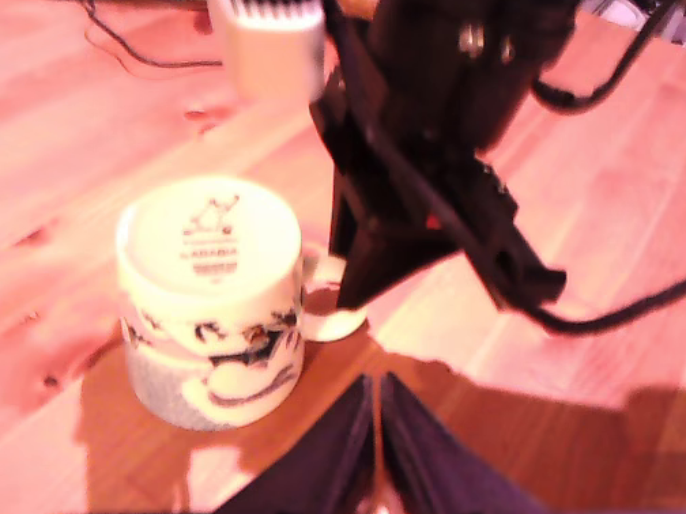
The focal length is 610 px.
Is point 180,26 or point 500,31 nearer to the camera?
point 500,31

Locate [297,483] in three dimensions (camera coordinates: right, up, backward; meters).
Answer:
(-0.006, -0.032, -0.087)

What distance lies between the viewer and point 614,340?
332mm

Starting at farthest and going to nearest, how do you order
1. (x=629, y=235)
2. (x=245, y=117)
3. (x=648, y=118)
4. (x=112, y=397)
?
(x=648, y=118) > (x=245, y=117) > (x=629, y=235) > (x=112, y=397)

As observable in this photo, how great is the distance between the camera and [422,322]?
0.327m

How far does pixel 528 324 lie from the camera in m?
0.334

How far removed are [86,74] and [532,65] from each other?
14.58 inches

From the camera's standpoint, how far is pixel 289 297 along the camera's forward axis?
0.246 m

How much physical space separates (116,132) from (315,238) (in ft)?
0.525

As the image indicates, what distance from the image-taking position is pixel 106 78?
459 mm

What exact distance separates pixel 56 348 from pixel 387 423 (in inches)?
9.26

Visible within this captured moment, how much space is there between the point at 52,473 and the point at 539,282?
0.679 feet

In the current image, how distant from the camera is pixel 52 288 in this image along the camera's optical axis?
1.050 ft

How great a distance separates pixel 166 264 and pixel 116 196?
16.4 cm

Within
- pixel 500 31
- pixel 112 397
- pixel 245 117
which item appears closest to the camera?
pixel 500 31

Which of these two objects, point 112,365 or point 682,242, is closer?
point 112,365

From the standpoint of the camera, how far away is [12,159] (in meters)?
0.386

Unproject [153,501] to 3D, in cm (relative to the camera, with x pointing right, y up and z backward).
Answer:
(-7.6, -9.8, -24.9)

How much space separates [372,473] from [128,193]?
0.976 feet

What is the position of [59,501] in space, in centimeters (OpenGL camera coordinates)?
(-11.2, -9.7, -24.6)

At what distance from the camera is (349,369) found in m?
0.302

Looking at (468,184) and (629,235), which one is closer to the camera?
(468,184)

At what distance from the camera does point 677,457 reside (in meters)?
0.286
